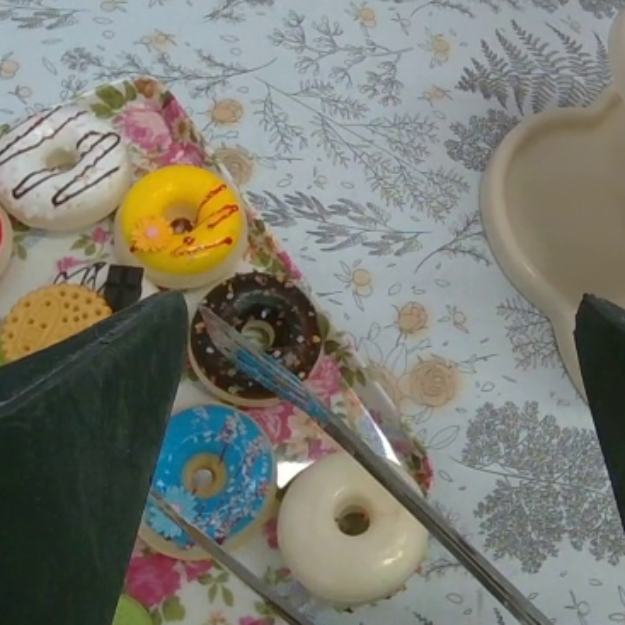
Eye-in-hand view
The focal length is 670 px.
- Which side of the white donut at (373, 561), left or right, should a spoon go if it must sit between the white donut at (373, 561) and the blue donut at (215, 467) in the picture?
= left
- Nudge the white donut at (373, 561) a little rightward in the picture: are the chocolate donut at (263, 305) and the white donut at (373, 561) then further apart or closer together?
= further apart
